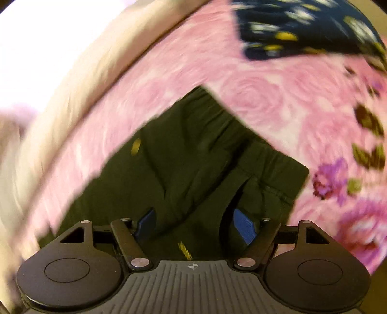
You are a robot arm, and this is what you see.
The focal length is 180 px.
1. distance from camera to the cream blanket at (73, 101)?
~0.510 meters
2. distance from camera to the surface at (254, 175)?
~0.195 meters
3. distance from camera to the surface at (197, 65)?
~0.351 meters
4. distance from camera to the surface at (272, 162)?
~0.190 meters
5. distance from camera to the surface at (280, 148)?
~0.211 meters
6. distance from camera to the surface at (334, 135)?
~0.178 meters
